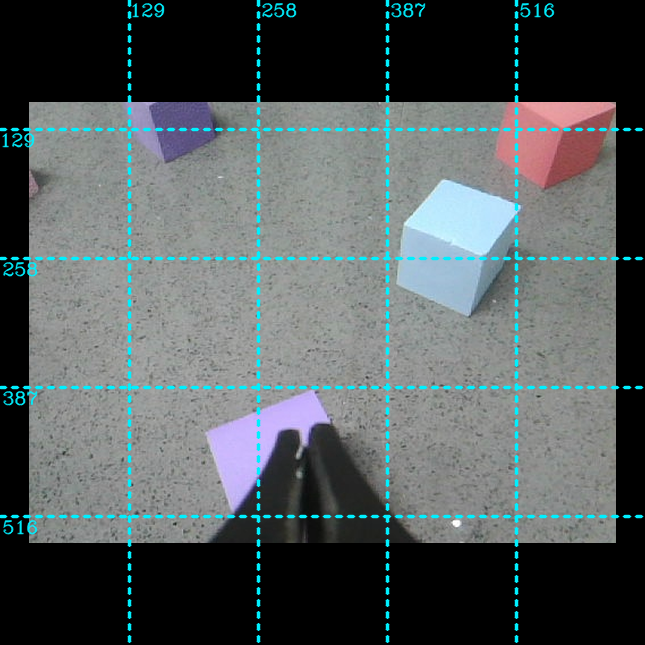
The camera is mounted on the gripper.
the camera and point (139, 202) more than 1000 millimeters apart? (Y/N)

N

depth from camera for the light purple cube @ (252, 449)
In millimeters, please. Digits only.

278

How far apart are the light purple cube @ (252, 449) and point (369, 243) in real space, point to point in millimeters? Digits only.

232

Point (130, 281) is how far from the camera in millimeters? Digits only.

436

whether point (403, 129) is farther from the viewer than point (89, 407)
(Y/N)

Y

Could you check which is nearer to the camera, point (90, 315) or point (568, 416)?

point (568, 416)

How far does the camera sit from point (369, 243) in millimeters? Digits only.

457

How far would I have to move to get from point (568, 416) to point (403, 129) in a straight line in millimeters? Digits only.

331

